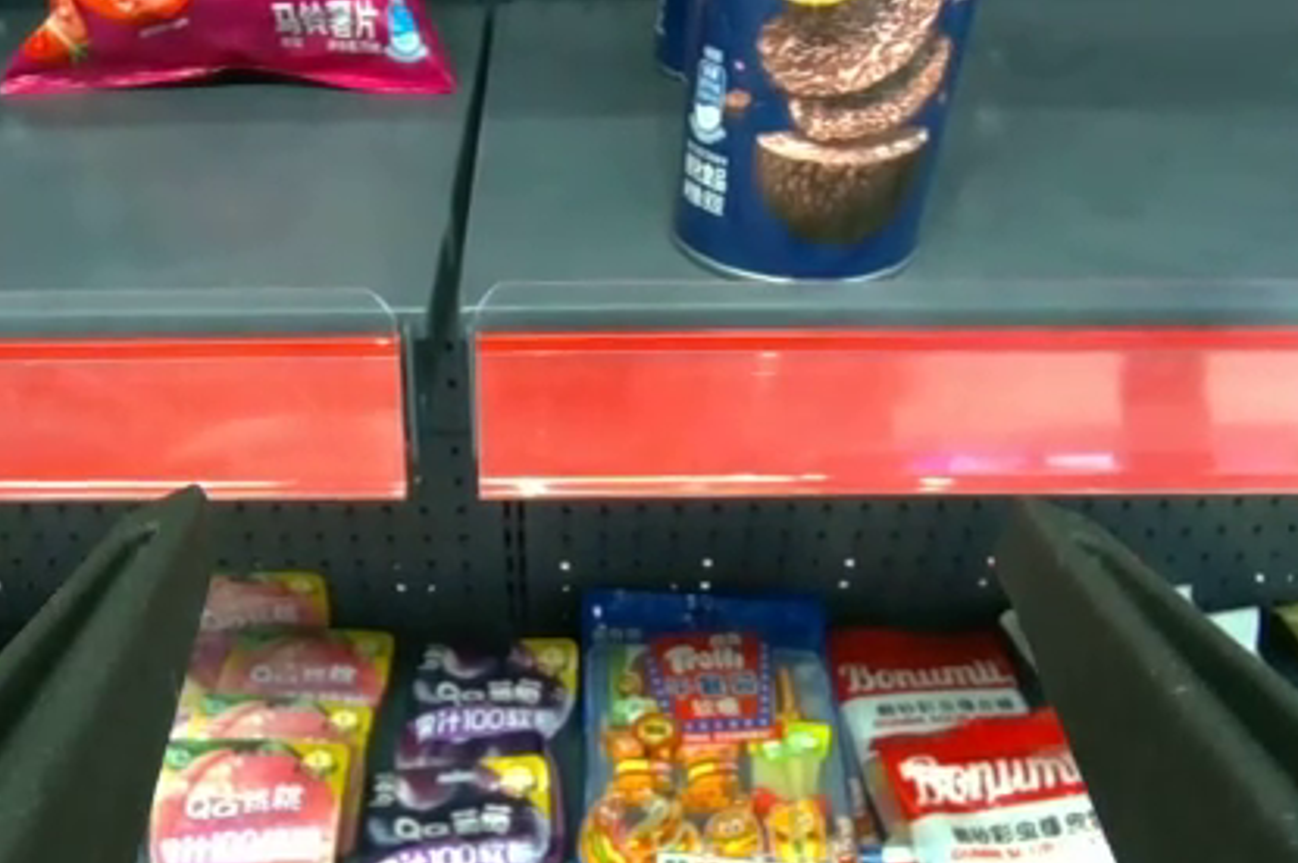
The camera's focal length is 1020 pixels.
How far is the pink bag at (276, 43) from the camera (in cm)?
37.5
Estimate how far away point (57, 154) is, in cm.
33.5
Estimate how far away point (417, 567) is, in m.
0.69
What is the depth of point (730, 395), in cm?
23.6
